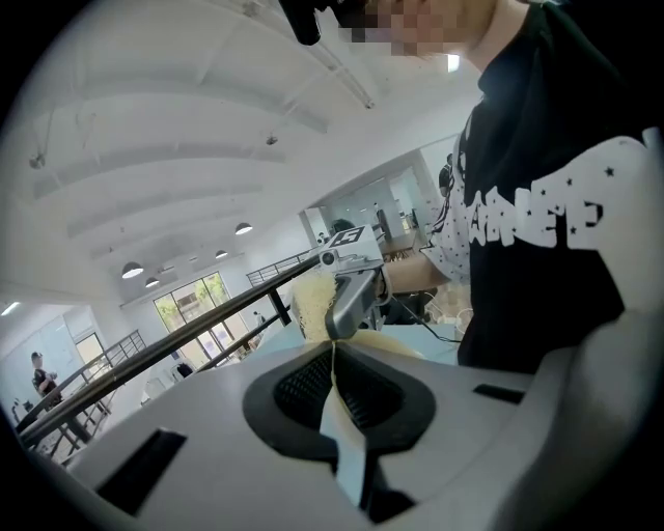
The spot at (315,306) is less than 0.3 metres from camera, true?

Yep.

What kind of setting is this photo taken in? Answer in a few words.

A large indoor room with white walls

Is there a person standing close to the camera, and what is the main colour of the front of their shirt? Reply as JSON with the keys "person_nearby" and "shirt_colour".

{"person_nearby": true, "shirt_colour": "black"}

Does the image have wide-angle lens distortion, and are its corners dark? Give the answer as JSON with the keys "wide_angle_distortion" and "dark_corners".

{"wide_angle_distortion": true, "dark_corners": true}

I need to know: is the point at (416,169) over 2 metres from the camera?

Yep.

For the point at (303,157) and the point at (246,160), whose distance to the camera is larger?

point at (303,157)

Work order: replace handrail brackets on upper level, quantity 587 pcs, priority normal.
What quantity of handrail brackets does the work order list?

The work order lists 587 pcs of handrail brackets.

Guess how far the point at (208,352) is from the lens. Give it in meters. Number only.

5.6

